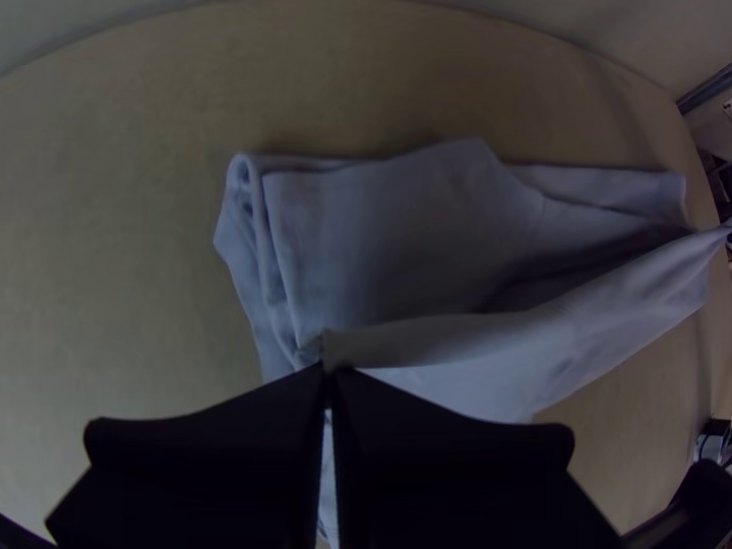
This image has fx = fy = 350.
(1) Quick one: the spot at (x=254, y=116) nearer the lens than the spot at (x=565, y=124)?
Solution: yes
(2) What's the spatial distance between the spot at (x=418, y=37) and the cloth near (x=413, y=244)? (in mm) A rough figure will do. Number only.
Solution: 230
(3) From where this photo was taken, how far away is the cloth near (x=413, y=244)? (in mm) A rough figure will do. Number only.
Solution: 226
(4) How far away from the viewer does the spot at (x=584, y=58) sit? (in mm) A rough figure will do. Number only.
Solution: 398
